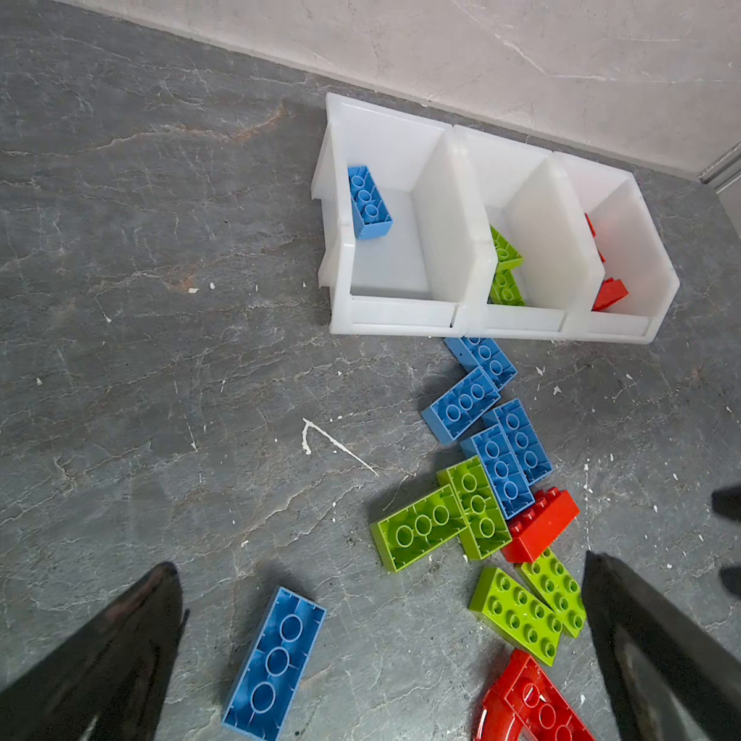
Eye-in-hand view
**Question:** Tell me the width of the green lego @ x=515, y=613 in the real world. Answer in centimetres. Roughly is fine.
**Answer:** 4 cm

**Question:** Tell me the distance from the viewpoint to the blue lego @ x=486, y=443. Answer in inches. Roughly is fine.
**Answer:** 13 in

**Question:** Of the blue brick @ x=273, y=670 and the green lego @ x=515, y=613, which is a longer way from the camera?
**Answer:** the green lego

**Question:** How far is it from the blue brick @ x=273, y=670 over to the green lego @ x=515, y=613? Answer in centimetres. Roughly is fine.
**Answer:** 17 cm

